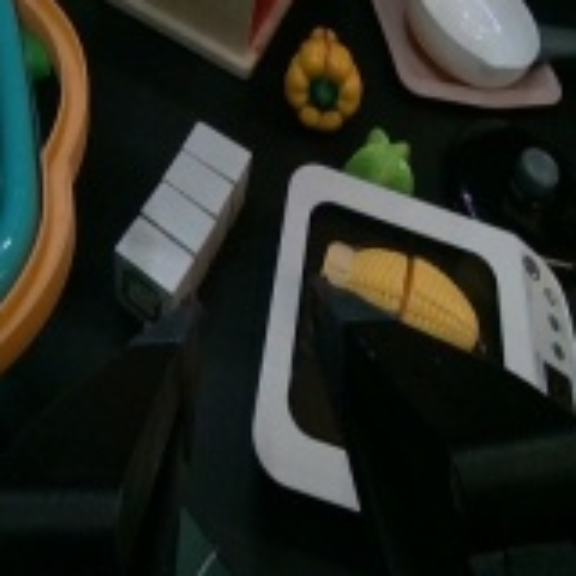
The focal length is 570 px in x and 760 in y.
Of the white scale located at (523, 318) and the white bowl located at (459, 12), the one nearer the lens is the white scale.
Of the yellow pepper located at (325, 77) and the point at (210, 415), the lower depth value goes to the point at (210, 415).
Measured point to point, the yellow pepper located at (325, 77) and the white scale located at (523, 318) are 161 mm apart.
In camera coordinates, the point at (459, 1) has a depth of 477 mm.
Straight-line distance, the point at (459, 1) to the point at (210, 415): 351 mm.
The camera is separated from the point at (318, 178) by 324 mm.
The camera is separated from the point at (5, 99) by 184 mm.
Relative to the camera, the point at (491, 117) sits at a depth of 445 mm.
